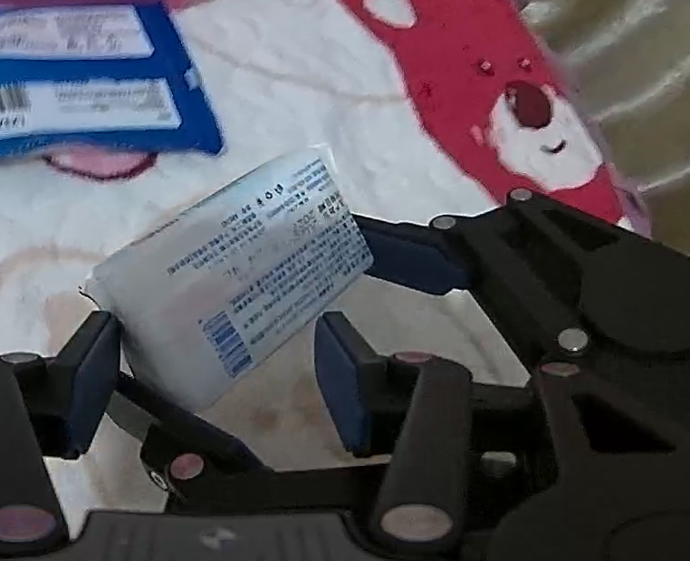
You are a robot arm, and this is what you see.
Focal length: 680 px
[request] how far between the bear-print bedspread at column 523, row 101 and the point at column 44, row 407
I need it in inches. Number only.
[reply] 15.9
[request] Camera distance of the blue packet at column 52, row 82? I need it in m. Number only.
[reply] 0.228
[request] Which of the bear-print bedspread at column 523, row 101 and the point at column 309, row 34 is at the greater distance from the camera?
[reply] bear-print bedspread at column 523, row 101
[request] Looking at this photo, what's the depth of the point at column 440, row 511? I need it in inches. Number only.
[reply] 2.7
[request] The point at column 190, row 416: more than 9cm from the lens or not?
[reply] Yes
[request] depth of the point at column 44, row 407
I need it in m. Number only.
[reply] 0.097
